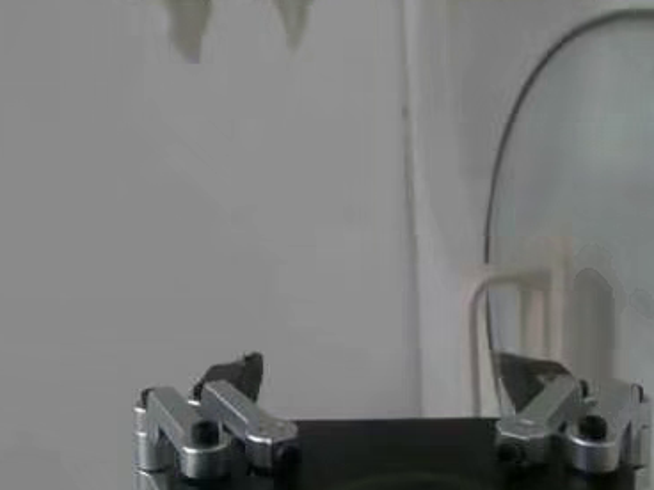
Nearer to camera: point column 368, row 272, or point column 603, row 366?
A. point column 368, row 272
B. point column 603, row 366
B. point column 603, row 366
What depth would a depth sensor at the camera report for point column 256, row 23?
A. 115.6 inches
B. 39.8 inches
C. 67.9 inches
D. 23.4 inches
D. 23.4 inches
What distance is there between point column 368, row 272 and point column 603, row 366?
A. 32.7 inches
B. 15.2 inches
B. 15.2 inches
Could you estimate how far point column 141, row 322 is from the camera?
A. 5.4 inches
B. 11.6 inches
C. 25.0 inches
C. 25.0 inches
Does the camera see point column 386, row 247 from a shorter distance than point column 498, row 329?
A. No
B. Yes
A. No
What's the range from the camera to point column 105, row 52?
A. 23.2 inches
B. 6.4 inches
C. 12.2 inches
A. 23.2 inches
